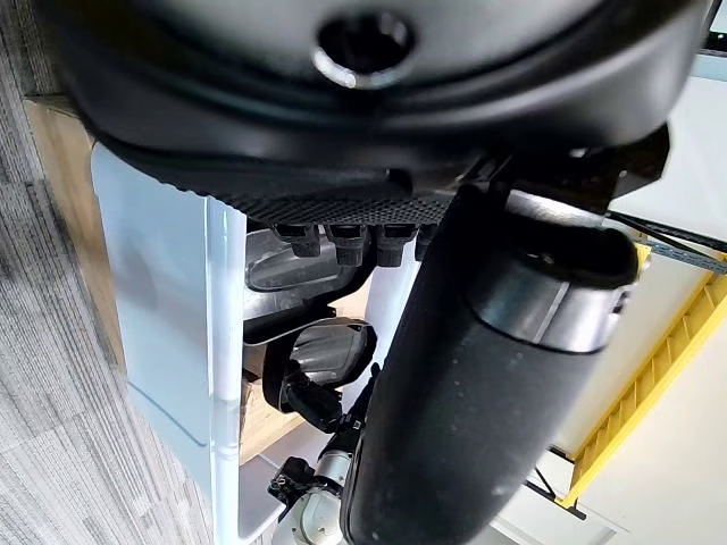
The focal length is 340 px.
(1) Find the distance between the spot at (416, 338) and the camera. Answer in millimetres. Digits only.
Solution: 67
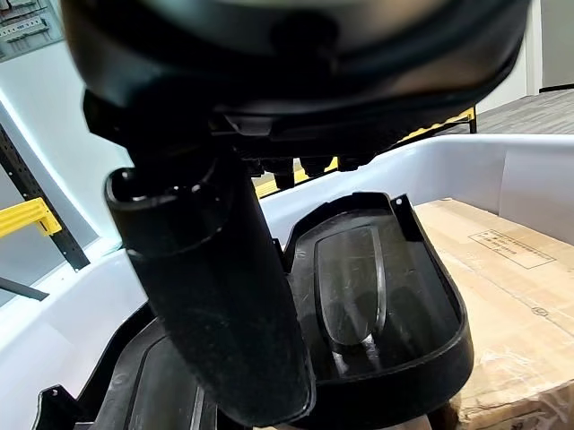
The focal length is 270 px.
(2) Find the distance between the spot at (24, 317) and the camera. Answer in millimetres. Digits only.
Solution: 265
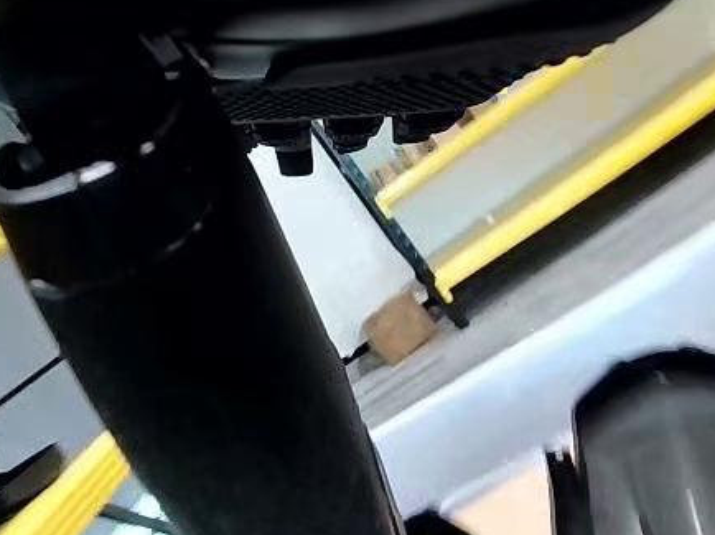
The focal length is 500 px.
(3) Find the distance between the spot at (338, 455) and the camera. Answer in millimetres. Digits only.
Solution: 67
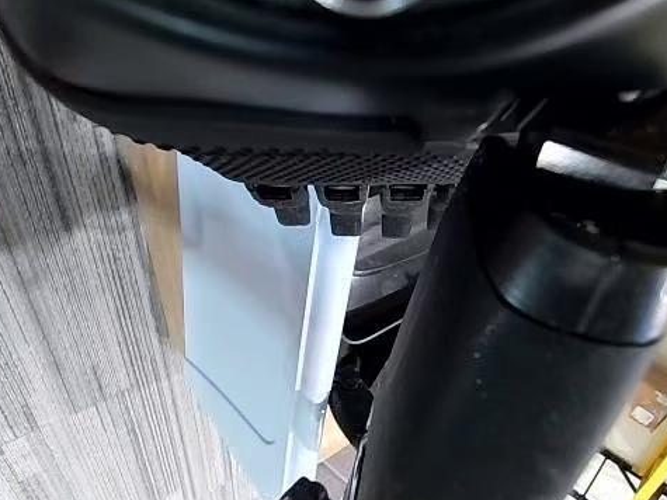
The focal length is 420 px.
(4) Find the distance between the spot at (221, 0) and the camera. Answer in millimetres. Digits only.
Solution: 47
